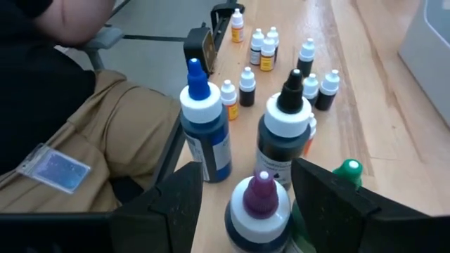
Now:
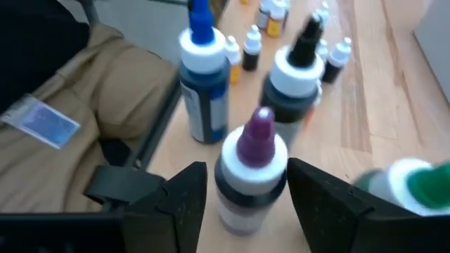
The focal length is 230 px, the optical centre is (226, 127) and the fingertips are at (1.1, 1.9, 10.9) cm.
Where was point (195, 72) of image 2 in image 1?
[195, 122]
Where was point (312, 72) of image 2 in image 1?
[302, 114]
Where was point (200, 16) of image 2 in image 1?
[196, 78]
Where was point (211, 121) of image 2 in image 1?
[215, 164]
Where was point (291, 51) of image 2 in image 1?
[280, 99]
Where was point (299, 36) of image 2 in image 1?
[285, 86]
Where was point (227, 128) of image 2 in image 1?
[231, 165]
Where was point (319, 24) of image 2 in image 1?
[301, 72]
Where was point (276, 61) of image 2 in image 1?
[268, 108]
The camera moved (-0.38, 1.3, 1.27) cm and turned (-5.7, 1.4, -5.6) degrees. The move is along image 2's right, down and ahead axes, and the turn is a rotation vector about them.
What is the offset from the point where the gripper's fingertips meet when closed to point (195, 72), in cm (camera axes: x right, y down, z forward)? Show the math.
Same point in image 1: (195, 122)
Lens distortion: small
With the camera's turn undone = (195, 122) rotated by (5.7, -1.4, 5.6) degrees = (191, 96)
Shift in y = 96 - 72 = 24 px
Pixels from centre = 96 - 127 = -31 px
Depth = (focal length × move down - pixels from centre × move ahead) / shift = (230 × 1.3 - (-31) × 1.27) / 24 = (299 - (-39.37)) / 24 = 338.37 / 24 = 14.1 cm
Right of the camera = (x - centre x) × depth / focal length = (195 - 226) × 14.1 / 230 = -1.9 cm
Down from the camera = (y - centre y) × depth / focal length = (72 - 127) × 14.1 / 230 = -3.4 cm
From the fingertips = (right, down, depth) - fingertips = (-1.9, -3.4, 14.1) - (1.1, 1.9, 10.9) = (-3.0, -5.3, 3.2) cm
Would the fingertips close on that exact spot? no
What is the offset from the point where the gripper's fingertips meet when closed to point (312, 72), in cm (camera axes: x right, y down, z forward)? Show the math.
Same point in image 1: (302, 114)
Lens distortion: small
With the camera's turn undone = (302, 114) rotated by (5.7, -1.4, 5.6) degrees = (298, 98)
Shift in y = 98 - 72 = 26 px
Pixels from centre = 98 - 127 = -29 px
Depth = (focal length × move down - pixels from centre × move ahead) / shift = (230 × 1.3 - (-29) × 1.27) / 26 = (299 - (-36.83)) / 26 = 335.83 / 26 = 12.9 cm
Right of the camera = (x - centre x) × depth / focal length = (312 - 226) × 12.9 / 230 = 4.8 cm
Down from the camera = (y - centre y) × depth / focal length = (72 - 127) × 12.9 / 230 = -3.1 cm
From the fingertips = (right, down, depth) - fingertips = (4.8, -3.1, 12.9) - (1.1, 1.9, 10.9) = (3.7, -5.0, 2.0) cm
Would the fingertips close on that exact spot? no
